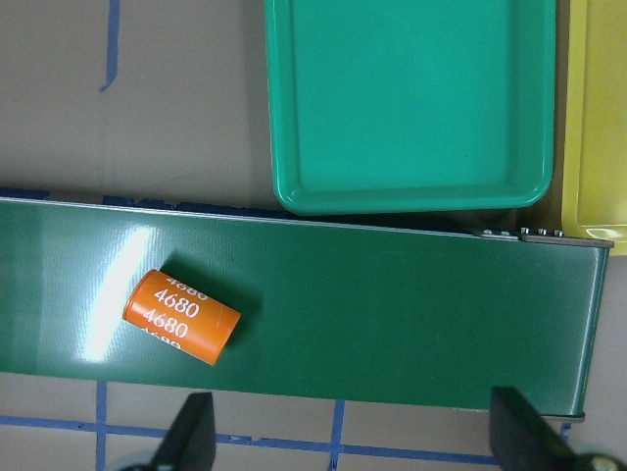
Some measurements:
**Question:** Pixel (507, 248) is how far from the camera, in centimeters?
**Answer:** 37.7

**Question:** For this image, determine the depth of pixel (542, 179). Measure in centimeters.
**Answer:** 41.0

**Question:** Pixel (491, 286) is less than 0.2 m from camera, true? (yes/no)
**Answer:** No.

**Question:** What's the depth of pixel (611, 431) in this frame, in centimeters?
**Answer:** 47.3

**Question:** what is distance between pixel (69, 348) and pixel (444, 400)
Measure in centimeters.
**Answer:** 32.8

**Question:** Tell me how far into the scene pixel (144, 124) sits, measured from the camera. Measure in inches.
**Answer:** 17.0

